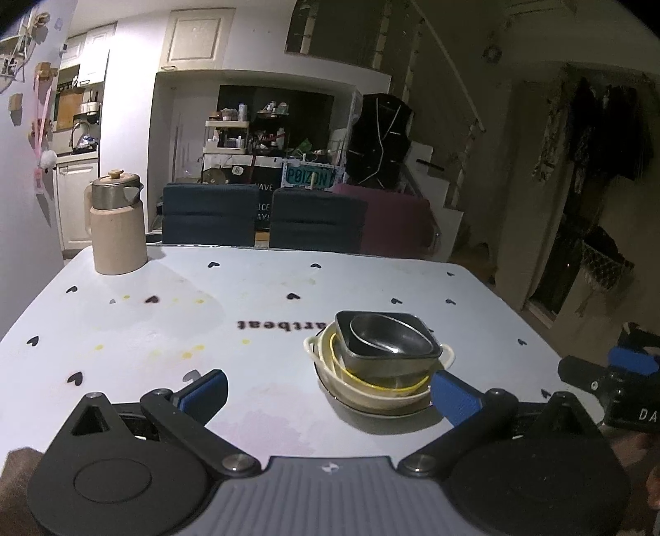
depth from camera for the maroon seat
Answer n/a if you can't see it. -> 219.3 centimeters.
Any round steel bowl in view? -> Yes.
